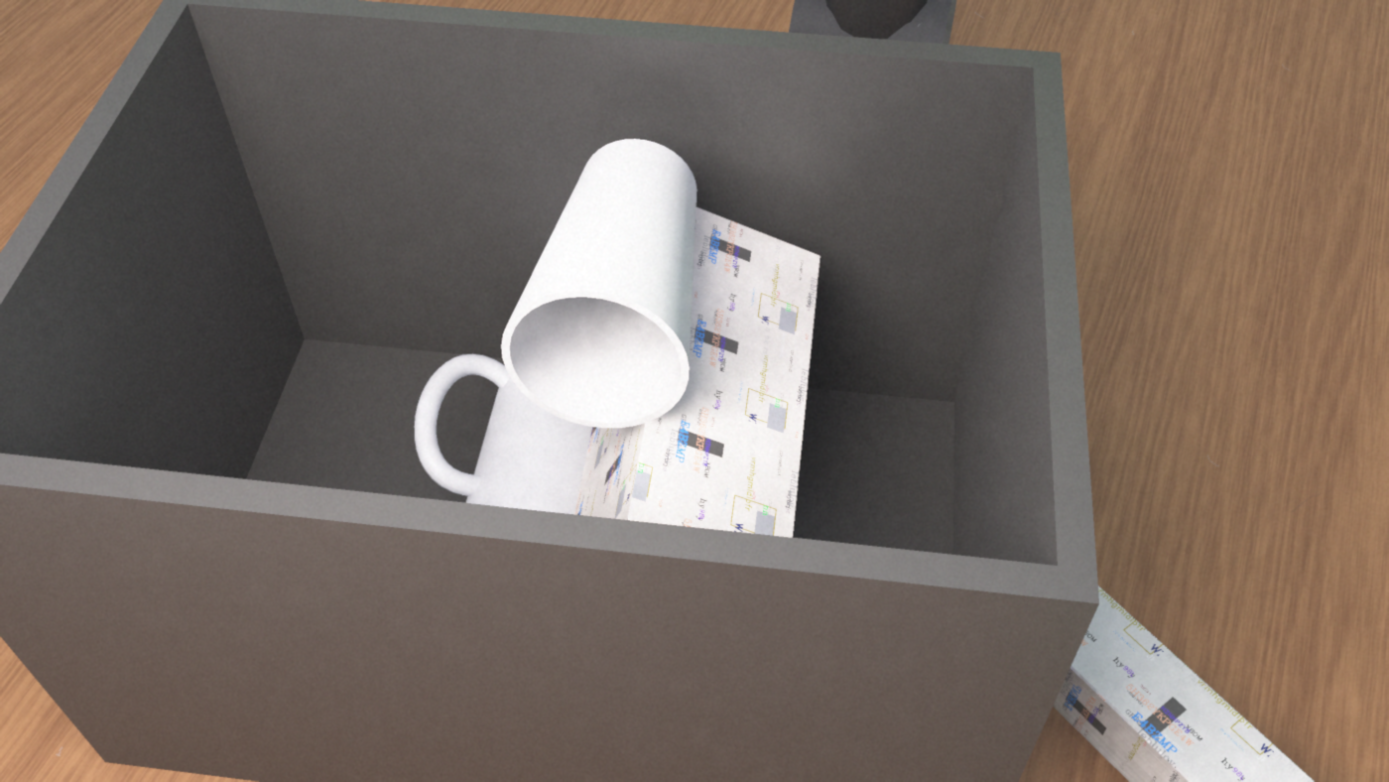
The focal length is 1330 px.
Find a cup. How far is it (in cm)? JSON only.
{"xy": [626, 263], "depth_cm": 49.1}
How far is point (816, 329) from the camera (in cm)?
68.0
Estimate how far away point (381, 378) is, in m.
0.721
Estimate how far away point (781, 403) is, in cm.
55.2
